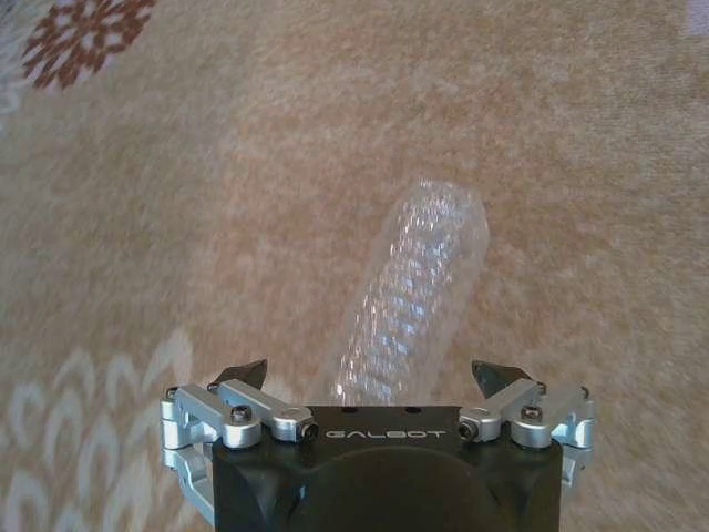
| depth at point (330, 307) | 287mm. |
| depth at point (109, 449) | 303mm. |
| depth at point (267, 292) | 308mm. |
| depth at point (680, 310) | 218mm. |
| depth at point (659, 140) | 248mm. |
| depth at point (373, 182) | 308mm. |
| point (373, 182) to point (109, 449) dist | 266mm. |
